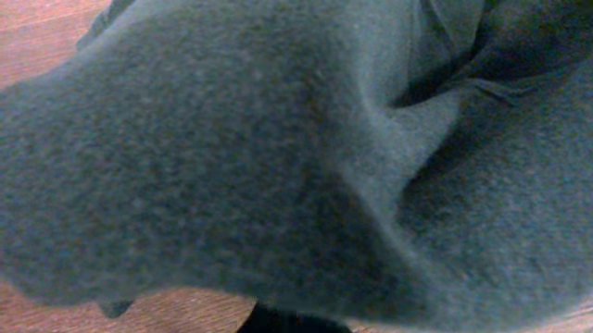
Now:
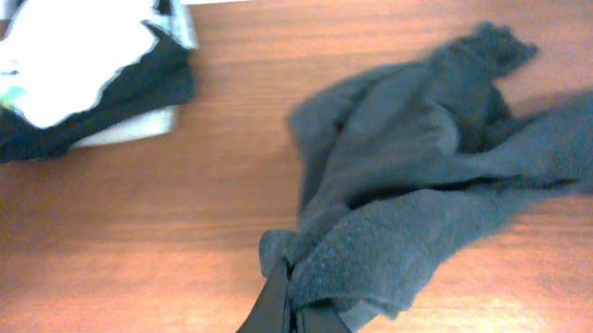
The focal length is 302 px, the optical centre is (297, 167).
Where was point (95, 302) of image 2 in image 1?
out of view
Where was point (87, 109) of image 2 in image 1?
out of view
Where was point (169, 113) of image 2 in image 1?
out of view
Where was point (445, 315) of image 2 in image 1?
out of view
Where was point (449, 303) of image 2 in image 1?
out of view
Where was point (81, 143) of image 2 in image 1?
out of view
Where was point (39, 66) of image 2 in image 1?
out of view
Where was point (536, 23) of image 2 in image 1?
out of view
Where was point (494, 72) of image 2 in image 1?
out of view
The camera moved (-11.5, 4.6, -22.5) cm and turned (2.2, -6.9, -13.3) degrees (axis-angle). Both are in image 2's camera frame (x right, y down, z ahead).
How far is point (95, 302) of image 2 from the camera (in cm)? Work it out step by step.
Same point in image 1: out of view, so can't triangulate
Estimated depth ≈ 30.6 cm
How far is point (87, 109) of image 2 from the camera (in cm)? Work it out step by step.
Same point in image 1: out of view, so can't triangulate
Estimated depth ≈ 37.4 cm
